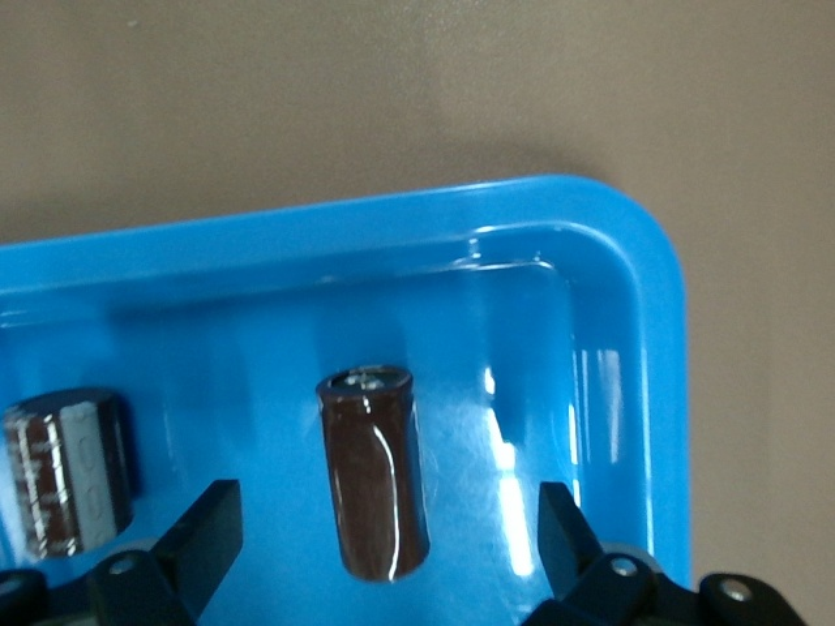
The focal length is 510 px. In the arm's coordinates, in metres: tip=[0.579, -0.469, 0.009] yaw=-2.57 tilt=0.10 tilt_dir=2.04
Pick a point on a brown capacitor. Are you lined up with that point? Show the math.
Brown capacitor: at (375, 472)
Where the gripper would land: (389, 509)
Error right in the picture ≈ -0.003 m
Error up in the picture ≈ 0.020 m
Picture right, in the arm's axes = (cos(yaw), sin(yaw)) = (cos(-2.57), sin(-2.57)) = (-0.841, -0.541)
Picture up, in the arm's axes = (-sin(yaw), cos(yaw)) = (0.541, -0.841)
Move = error right × picture right + error up × picture up = -0.003 × (-0.841, -0.541) + 0.020 × (0.541, -0.841) = (0.013, -0.015) m
New position = tip + move = (0.579, -0.469) + (0.013, -0.015) = (0.592, -0.484) m
Length of the move = √(0.013² + (-0.015)²) = 0.01985 m
Lined up (within 0.02 m)? 0.01985 < 0.02, so yes
